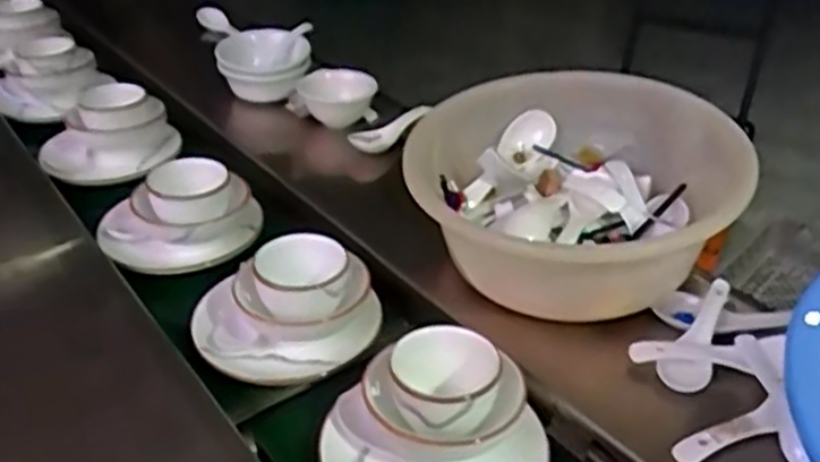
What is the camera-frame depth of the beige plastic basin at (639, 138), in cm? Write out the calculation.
Edges: (404, 184), (758, 184)
Physical size parallel to the image plane ≈ 29.6 cm
Size in pixels = 758 - 404 = 354 px
Focal length ≈ 800 px
Distance = focal length · physical size / size in pixels = 800 · 29.6 / 354 = 66.9 cm
